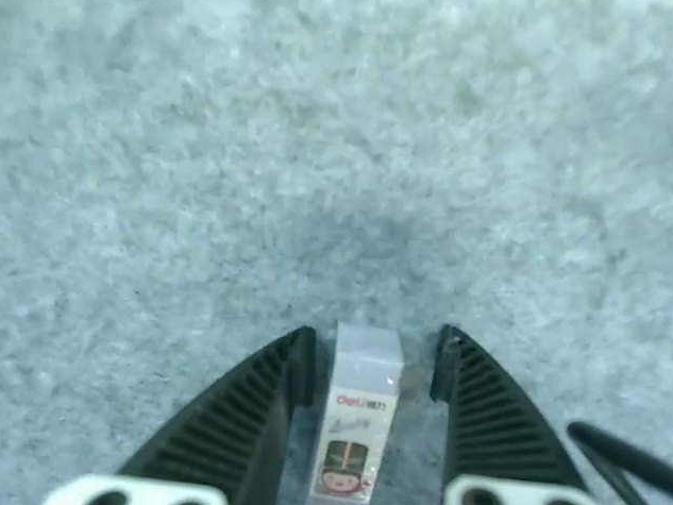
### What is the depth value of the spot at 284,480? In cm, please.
14.1cm

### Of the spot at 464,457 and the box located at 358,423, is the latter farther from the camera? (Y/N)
Y

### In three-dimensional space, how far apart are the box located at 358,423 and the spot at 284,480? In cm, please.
4.8cm

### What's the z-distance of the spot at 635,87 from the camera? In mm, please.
97mm

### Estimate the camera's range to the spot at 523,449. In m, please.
0.083m

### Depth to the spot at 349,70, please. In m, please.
0.100m

